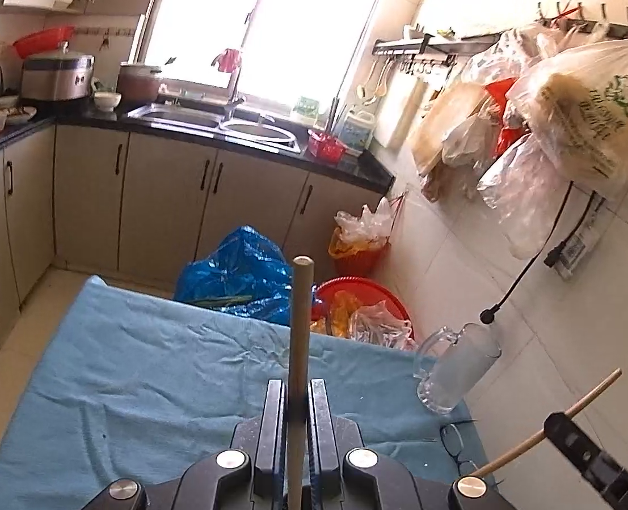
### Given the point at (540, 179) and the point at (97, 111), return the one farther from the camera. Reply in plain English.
Seen from the camera, of the point at (540, 179) and the point at (97, 111) the further one is the point at (97, 111).

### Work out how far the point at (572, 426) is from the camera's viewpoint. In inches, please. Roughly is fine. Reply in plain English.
Judging by eye, the point at (572, 426) is 6 in from the camera.

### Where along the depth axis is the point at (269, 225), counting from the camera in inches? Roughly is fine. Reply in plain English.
The camera sees the point at (269, 225) at a depth of 58 in.

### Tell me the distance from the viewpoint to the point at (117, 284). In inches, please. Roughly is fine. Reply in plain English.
Judging by eye, the point at (117, 284) is 58 in from the camera.

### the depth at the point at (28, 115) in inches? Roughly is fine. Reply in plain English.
The point at (28, 115) sits 35 in from the camera.

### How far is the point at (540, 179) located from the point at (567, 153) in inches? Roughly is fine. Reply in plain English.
The Euclidean distance from the point at (540, 179) to the point at (567, 153) measures 6 in.

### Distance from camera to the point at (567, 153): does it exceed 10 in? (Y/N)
Y

